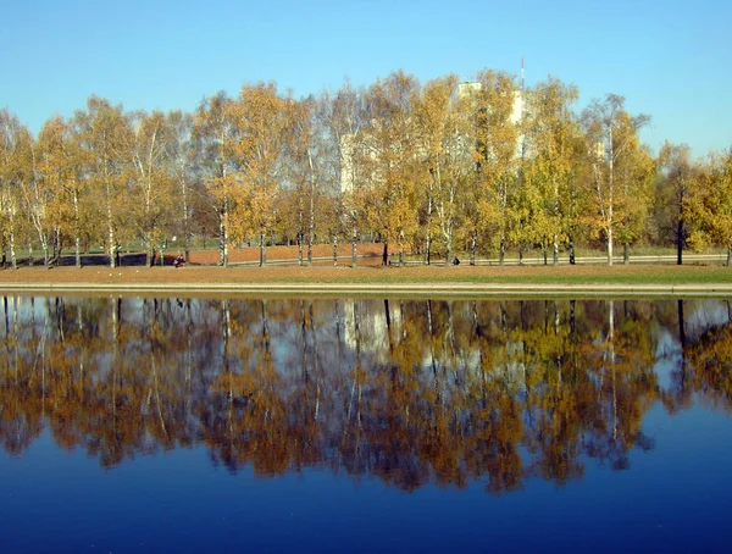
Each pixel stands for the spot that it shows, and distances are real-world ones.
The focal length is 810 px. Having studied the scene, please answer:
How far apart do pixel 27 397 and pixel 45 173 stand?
47471 mm

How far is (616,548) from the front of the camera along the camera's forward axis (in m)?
10.1

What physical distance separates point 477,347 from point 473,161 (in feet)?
101

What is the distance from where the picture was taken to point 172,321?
33.0 metres

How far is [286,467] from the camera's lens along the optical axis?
13.5m

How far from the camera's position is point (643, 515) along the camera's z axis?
11156 mm

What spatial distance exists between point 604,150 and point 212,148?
1065 inches

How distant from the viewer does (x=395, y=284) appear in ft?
156

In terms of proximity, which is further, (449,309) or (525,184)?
(525,184)

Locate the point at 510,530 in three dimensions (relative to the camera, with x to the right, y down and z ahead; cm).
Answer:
(192, 336, 1073)

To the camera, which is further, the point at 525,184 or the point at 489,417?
the point at 525,184

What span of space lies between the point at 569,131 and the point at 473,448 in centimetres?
4303

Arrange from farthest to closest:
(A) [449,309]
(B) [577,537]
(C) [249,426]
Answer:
1. (A) [449,309]
2. (C) [249,426]
3. (B) [577,537]

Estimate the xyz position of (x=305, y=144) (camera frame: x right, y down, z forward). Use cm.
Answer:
(-427, -937, 5712)

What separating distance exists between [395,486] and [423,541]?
2.20 meters

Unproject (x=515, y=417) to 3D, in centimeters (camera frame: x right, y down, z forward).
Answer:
(303, 286, 1638)

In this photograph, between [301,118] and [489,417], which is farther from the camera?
[301,118]

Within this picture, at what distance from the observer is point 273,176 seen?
56.9m

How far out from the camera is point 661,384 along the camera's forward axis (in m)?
19.3

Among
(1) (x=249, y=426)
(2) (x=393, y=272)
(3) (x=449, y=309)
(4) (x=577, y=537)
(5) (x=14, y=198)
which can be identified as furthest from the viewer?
(5) (x=14, y=198)

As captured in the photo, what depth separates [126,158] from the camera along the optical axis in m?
60.2

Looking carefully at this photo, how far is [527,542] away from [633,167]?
45879mm

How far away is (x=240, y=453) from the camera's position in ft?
47.2
